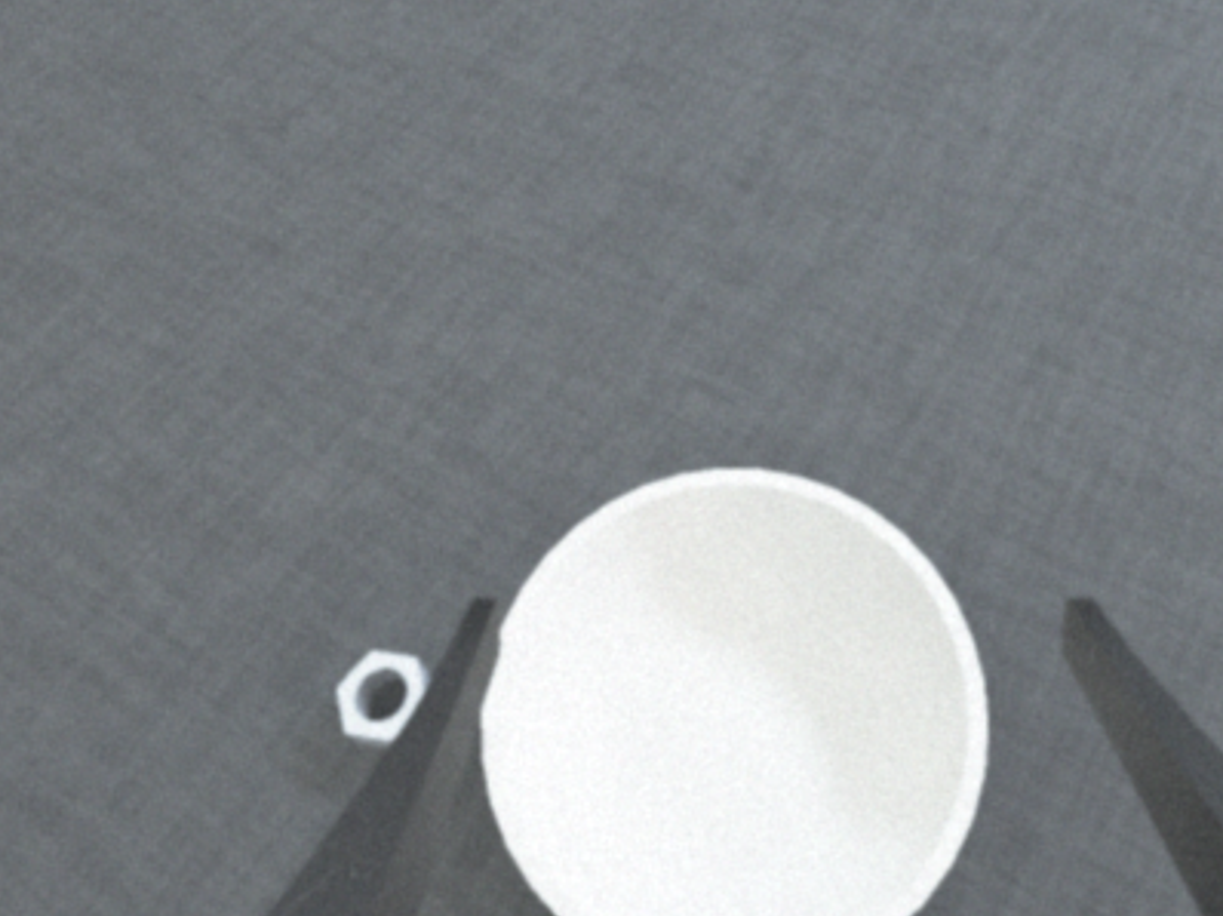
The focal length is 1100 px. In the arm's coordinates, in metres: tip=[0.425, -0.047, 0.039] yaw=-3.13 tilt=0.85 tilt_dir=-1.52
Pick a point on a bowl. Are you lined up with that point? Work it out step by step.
Bowl: at (735, 730)
Where the gripper would land if lowered vertically: (778, 758)
Gap right in the image: about -0.009 m
Gap up in the image: about 0.006 m
Image right, in the arm's axes = (cos(yaw), sin(yaw)) = (cos(-3.13), sin(-3.13)) = (-1.000, -0.012)
Image up, in the arm's axes = (-sin(yaw), cos(yaw)) = (0.012, -1.000)
Move = gap right * image right + gap up * image up = -0.009 * (-1.000, -0.012) + 0.006 * (0.012, -1.000) = (0.009, -0.006) m
New position = tip + move = (0.425, -0.047) + (0.009, -0.006) = (0.434, -0.053) m
Distance to move = sqrt(0.009^2 + (-0.006)^2) = 0.011 m
Lined up (within 0.02 m)? 0.011 < 0.02, so yes
